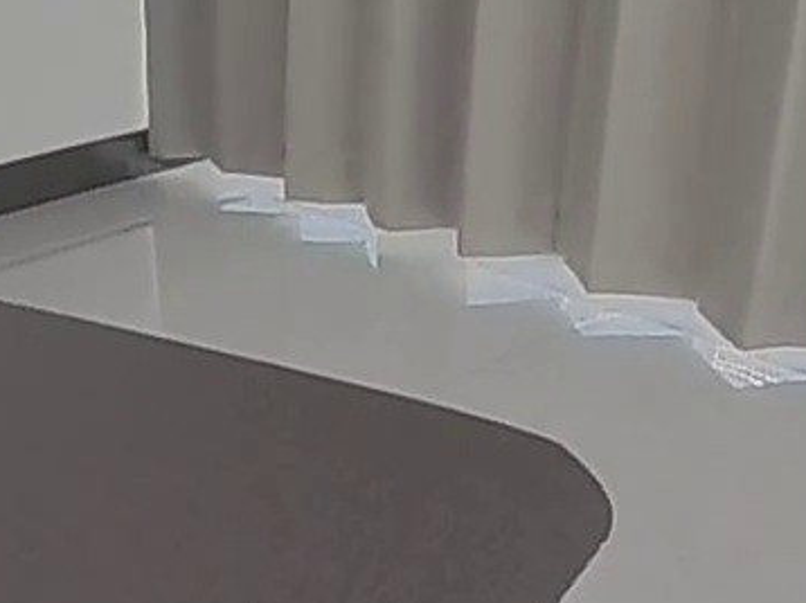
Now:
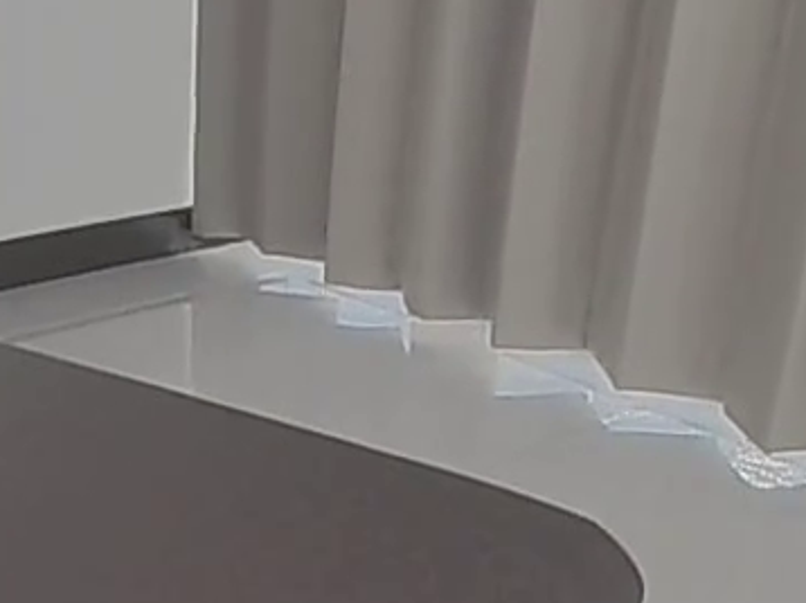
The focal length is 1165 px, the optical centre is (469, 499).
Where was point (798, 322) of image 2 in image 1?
[768, 223]
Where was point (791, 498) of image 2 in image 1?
[770, 395]
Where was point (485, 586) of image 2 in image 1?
[442, 524]
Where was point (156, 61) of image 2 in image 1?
out of view
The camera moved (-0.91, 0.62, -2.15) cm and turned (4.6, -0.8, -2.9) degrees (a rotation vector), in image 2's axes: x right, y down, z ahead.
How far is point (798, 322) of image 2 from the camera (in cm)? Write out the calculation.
Same point in image 1: (768, 223)
Lens distortion: too large to triangulate
Estimated depth ≈ 148.3 cm
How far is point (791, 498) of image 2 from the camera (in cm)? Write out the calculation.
Same point in image 1: (770, 395)
Lens distortion: small
With the camera's turn undone = (770, 395) rotated by (-4.6, 0.8, 2.9) degrees = (789, 504)
Disparity in y = 504 - 498 = 6 px, too small to triangulate
Estimated depth ≈ 153.8 cm
